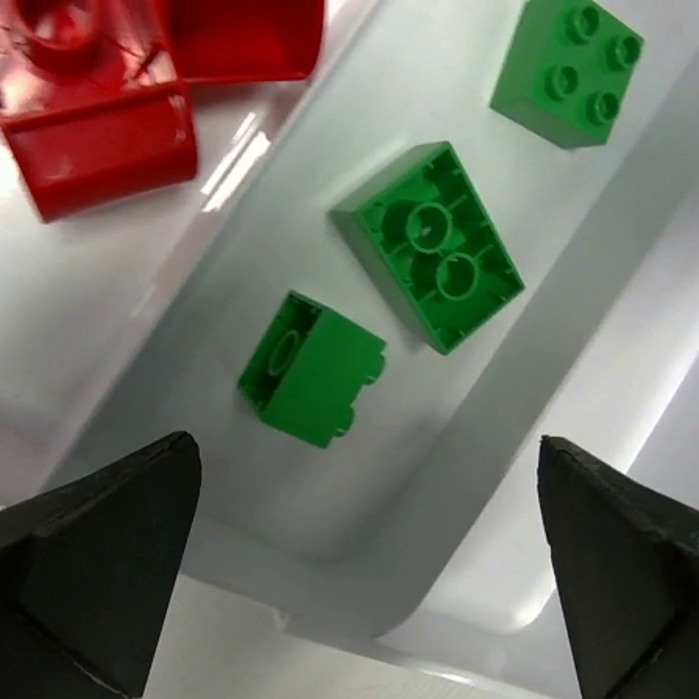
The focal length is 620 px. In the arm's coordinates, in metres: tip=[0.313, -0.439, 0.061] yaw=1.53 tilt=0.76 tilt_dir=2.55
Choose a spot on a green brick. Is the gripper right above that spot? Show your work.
Green brick: at (574, 55)
Where the gripper would land: (349, 435)
Offset right in the picture ~ 0.070 m
Offset up in the picture ~ 0.098 m
Picture right, in the arm's axes = (cos(yaw), sin(yaw)) = (cos(1.53), sin(1.53)) = (0.041, 0.999)
Picture up, in the arm's axes = (-sin(yaw), cos(yaw)) = (-0.999, 0.041)
Move = offset right * picture right + offset up * picture up = 0.070 * (0.041, 0.999) + 0.098 * (-0.999, 0.041) = (-0.095, 0.074) m
Target = tip + move = (0.313, -0.439) + (-0.095, 0.074) = (0.218, -0.365) m
Length of the move = sqrt((-0.095)**2 + 0.074**2) = 0.120 m
Lined up (within 0.02 m)? 0.120 >= 0.02, so no
